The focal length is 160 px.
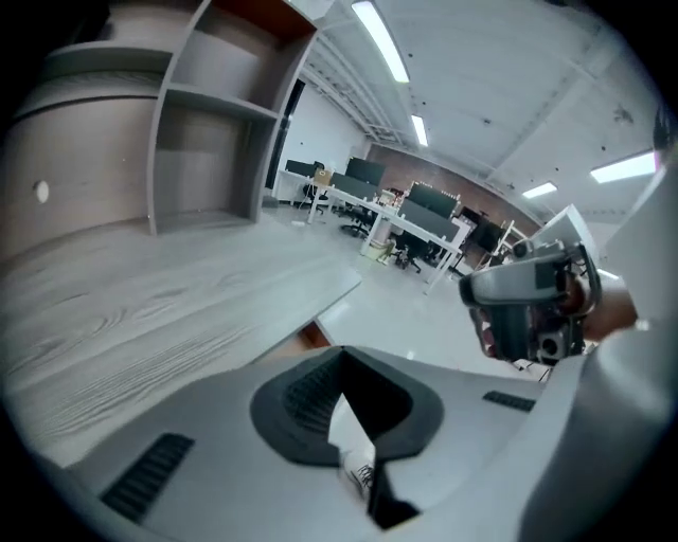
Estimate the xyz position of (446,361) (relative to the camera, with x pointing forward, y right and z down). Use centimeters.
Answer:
(112.5, 95.0, 81.7)

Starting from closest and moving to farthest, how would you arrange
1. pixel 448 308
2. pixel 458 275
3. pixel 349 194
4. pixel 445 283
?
pixel 448 308 → pixel 349 194 → pixel 445 283 → pixel 458 275

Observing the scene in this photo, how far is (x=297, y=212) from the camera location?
10.702ft

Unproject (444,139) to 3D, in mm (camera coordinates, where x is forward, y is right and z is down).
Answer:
(2478, 2299, -2864)

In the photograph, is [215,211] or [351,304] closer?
[215,211]

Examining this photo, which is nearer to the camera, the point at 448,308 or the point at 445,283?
the point at 448,308

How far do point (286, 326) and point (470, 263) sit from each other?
4762 mm

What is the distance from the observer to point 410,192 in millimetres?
1879

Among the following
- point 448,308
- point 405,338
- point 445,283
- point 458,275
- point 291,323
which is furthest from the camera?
point 458,275

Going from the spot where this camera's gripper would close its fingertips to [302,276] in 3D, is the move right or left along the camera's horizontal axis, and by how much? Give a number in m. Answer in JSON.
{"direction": "left", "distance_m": 0.072}

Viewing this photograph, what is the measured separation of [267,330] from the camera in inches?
6.42

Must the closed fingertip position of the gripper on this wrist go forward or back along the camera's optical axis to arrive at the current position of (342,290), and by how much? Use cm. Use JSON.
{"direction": "forward", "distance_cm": 16.4}

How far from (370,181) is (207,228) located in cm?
230.6

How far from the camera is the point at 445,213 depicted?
1.649 m

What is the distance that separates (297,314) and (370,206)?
2202 millimetres

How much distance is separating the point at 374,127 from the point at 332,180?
299.6cm

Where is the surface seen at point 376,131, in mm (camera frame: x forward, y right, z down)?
(3682, 1089, -4038)

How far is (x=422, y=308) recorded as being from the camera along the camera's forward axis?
1707mm

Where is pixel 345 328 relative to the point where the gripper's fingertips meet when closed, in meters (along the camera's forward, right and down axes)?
(1.051, 0.042, 0.399)

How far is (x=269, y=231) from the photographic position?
375 millimetres

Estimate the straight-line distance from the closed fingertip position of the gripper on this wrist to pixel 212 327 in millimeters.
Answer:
148

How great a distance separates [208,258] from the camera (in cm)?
21.7

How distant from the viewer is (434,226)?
1748 mm

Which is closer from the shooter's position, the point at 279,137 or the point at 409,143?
the point at 279,137

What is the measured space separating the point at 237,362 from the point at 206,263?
6.88 inches

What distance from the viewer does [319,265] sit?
0.318 metres

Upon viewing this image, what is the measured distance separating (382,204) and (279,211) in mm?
2027
